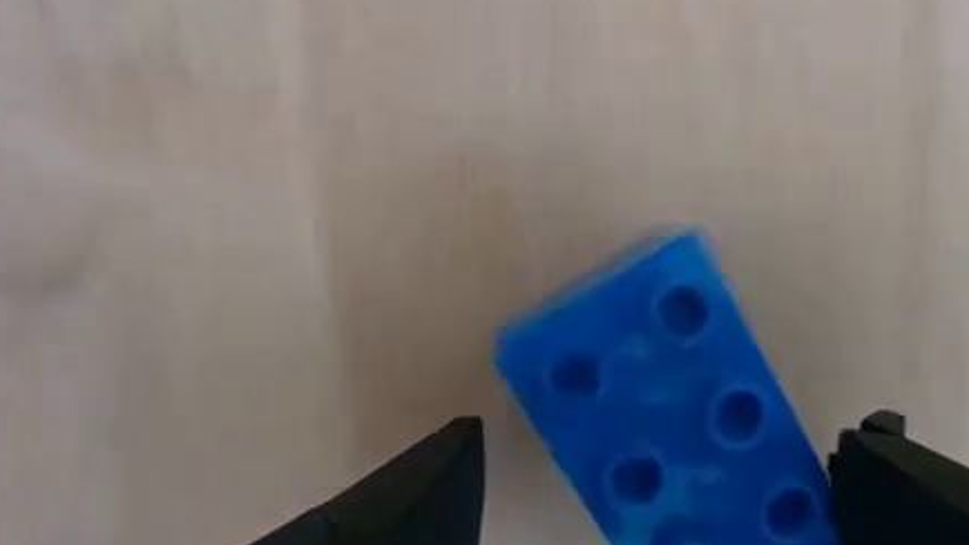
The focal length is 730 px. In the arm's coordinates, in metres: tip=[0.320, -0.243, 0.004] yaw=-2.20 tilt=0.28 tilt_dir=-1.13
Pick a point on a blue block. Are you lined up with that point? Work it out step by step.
Blue block: pixel (688, 490)
Going straight down, the gripper lands at: (649, 442)
Gap right in the picture: about 0.002 m
Gap up in the picture: about -0.003 m
Picture right, in the arm's axes = (cos(yaw), sin(yaw)) = (cos(-2.20), sin(-2.20)) = (-0.589, -0.808)
Picture up, in the arm's axes = (-sin(yaw), cos(yaw)) = (0.808, -0.589)
Move = gap right * picture right + gap up * picture up = 0.002 * (-0.589, -0.808) + (-0.003) * (0.808, -0.589) = (-0.004, 0.000) m
New position = tip + move = (0.320, -0.243) + (-0.004, 0.000) = (0.316, -0.243) m
Length of the move = sqrt((-0.004)^2 + 0.000^2) = 0.004 m
Lined up (within 0.02 m)? 0.004 < 0.02, so yes
